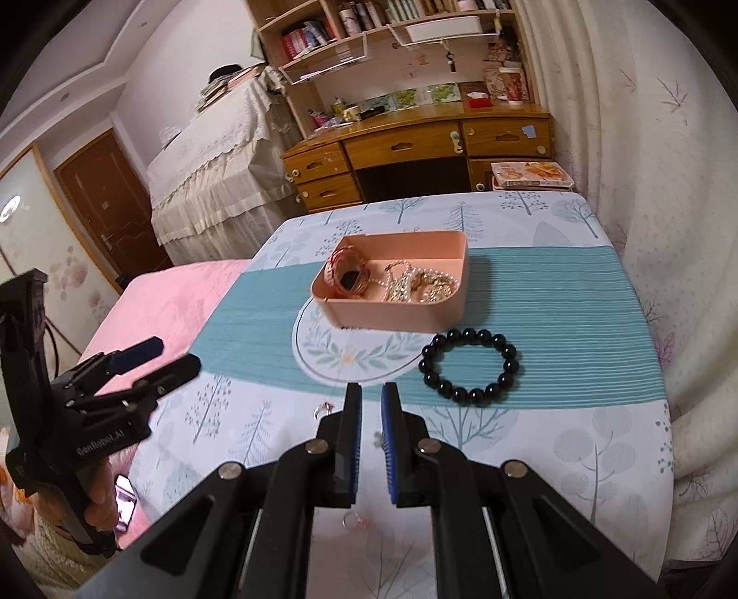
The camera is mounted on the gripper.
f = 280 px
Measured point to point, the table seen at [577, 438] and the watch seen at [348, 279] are 32 cm apart.
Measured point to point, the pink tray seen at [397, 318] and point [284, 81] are 145 cm apart.
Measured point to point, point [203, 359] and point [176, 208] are 181 cm apart.
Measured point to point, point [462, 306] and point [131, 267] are 347 cm apart.
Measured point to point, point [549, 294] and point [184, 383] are 36 cm apart.
